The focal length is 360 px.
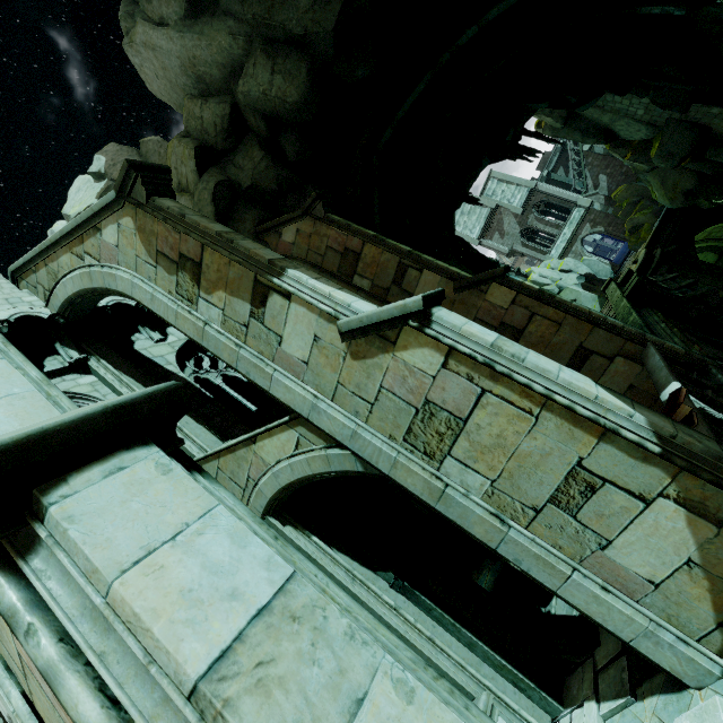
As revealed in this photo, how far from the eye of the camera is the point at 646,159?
2575 cm

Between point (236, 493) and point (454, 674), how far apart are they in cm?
550

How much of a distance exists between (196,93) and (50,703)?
16316 mm

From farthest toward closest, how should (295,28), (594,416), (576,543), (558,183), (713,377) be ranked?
(558,183), (295,28), (713,377), (576,543), (594,416)

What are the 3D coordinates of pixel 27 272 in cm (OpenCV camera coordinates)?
(-967, -257, 1048)

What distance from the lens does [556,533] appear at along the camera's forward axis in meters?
4.66

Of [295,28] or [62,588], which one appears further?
[295,28]

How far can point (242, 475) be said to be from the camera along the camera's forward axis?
26.0ft

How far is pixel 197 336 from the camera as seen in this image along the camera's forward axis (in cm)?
716

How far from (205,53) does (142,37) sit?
296 centimetres

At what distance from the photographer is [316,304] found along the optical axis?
215 inches

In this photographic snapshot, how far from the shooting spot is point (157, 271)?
7359 mm

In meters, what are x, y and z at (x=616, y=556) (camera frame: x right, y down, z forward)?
(3.07, 2.35, 4.36)

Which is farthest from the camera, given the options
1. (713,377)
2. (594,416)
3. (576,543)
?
(713,377)

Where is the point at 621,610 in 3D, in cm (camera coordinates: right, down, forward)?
(319, 306, 443)

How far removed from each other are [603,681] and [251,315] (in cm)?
814

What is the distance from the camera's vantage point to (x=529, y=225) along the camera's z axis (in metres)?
44.7

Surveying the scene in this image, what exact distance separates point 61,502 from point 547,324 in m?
10.0

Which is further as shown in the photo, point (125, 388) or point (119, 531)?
point (125, 388)

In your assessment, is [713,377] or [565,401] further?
[713,377]

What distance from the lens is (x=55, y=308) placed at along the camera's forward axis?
10.0 meters

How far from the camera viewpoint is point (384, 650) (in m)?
1.33

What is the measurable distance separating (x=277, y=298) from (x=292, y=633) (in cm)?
523
